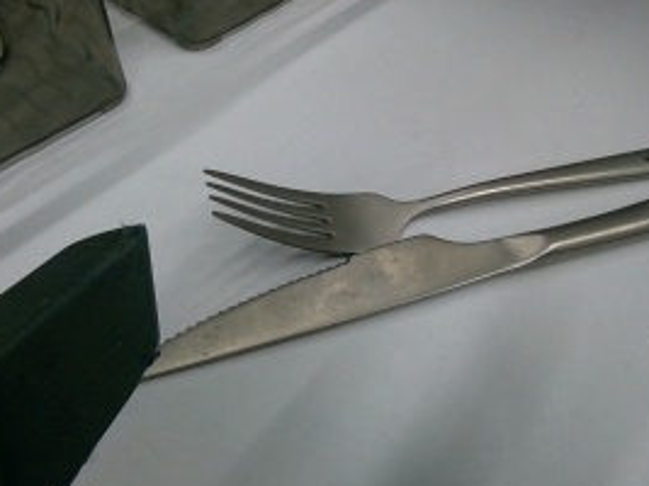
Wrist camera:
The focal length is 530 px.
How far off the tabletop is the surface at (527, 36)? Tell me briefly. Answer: Its height is 0.0 inches.
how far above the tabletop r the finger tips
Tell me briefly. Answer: The tips are 1.7 inches up.
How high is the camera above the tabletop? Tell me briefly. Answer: It's 5.3 inches up.
